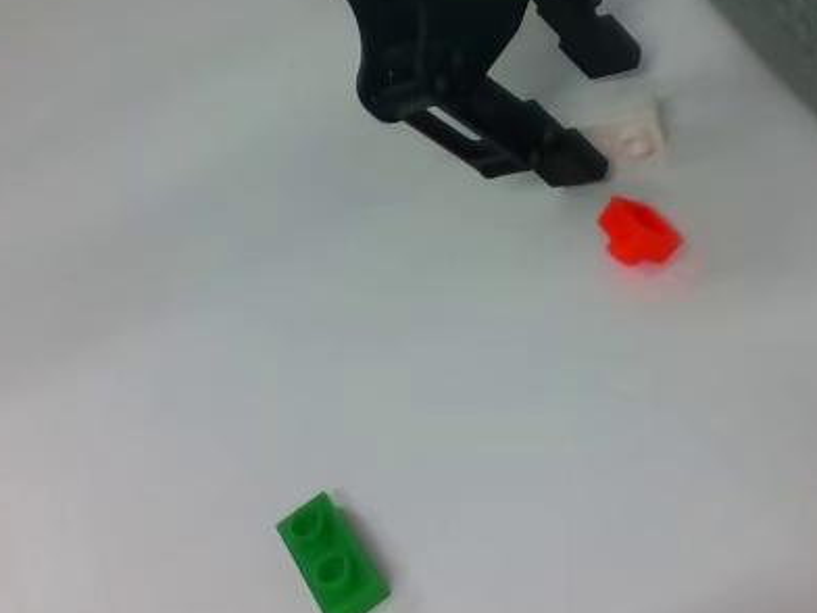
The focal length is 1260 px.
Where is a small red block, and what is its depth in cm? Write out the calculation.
Pixel: (645, 238)
Edge pixels: (605, 211), (666, 259)
Apparent size = √((666 − 605)² + (259 − 211)²) = 78 px
Actual size ≈ 2.1 cm
Distance = focal length × actual size ÷ apparent size = 1260 × 2.1 ÷ 78 = 33.9 cm
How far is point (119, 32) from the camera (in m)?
0.517
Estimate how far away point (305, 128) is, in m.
0.437
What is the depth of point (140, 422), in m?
0.381
